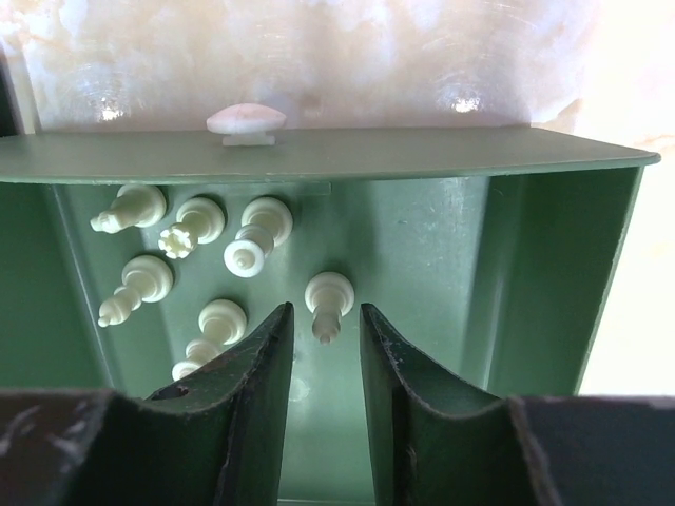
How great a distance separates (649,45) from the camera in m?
0.131

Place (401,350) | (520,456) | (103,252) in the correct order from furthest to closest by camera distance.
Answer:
(103,252) > (401,350) > (520,456)

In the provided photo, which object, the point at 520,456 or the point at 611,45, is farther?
the point at 611,45

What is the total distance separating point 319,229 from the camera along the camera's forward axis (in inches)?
6.27

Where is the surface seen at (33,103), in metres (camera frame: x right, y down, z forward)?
(-0.110, -0.055, 0.147)

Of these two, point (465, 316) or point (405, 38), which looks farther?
point (465, 316)

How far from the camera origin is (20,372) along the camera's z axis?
0.473 ft

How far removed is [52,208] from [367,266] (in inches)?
4.90

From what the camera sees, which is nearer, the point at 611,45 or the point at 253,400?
the point at 253,400

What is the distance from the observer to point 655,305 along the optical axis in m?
0.167

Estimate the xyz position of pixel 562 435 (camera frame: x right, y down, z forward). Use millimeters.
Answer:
(18, 14, 32)

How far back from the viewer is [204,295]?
17.3 cm

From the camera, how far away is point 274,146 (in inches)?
4.48

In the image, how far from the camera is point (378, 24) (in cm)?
13.2

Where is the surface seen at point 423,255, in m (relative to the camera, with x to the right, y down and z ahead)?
(0.034, 0.000, 0.162)

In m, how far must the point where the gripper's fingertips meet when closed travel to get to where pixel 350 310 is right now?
0.026

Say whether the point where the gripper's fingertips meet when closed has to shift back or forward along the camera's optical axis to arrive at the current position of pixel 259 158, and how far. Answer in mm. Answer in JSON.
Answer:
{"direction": "back", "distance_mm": 50}

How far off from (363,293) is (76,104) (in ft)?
0.418

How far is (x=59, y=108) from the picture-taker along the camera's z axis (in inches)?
5.79

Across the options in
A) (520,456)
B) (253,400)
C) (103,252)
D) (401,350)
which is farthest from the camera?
(103,252)

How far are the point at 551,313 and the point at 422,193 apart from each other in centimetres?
5.9

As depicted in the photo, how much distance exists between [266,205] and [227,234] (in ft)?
0.076

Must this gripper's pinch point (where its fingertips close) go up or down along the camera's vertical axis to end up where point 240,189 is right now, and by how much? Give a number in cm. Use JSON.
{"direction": "up", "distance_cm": 4.5}

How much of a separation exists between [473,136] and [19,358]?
6.67 inches

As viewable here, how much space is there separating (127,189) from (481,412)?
0.147 m

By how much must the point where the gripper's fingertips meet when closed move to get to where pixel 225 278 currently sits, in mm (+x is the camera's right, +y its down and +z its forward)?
(-42, -11, 20)

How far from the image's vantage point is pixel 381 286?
16.8 cm
